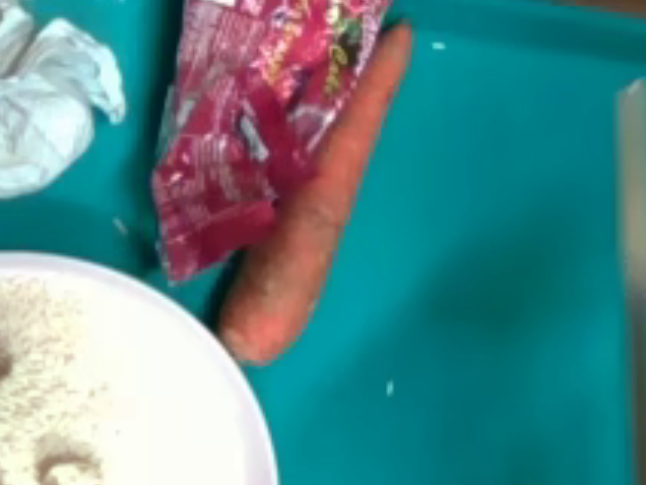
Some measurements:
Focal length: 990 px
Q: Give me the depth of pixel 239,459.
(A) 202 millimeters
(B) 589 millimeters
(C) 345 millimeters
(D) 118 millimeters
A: (C)
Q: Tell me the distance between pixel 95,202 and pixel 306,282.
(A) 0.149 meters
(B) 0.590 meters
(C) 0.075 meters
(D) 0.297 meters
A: (C)
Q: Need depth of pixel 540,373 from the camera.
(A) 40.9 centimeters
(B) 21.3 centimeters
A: (A)
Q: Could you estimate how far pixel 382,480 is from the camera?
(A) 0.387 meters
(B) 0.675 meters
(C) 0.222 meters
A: (A)
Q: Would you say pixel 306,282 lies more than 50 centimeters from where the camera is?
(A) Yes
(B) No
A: (B)
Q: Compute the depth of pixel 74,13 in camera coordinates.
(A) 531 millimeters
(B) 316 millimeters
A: (B)
